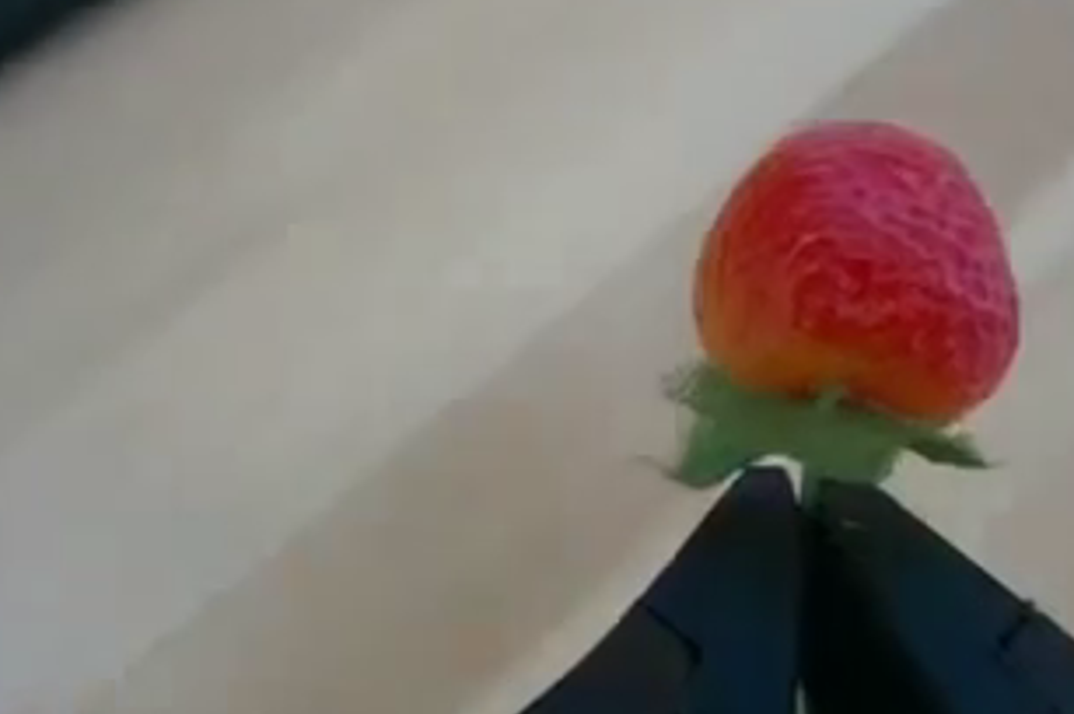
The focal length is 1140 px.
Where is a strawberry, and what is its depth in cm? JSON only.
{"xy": [851, 285], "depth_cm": 10.5}
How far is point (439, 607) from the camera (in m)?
0.22
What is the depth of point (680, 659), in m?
0.07
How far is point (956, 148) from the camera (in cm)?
25.1
